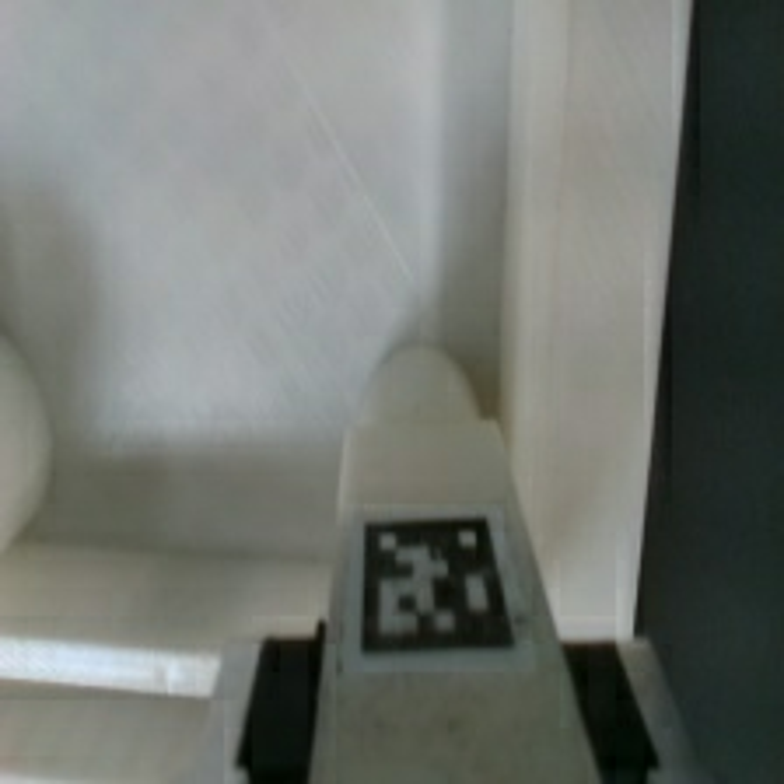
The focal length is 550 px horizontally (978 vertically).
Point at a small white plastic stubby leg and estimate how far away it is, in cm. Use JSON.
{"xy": [421, 386], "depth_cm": 12.9}
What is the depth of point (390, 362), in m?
0.137
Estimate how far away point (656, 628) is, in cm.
14.9
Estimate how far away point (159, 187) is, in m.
0.134
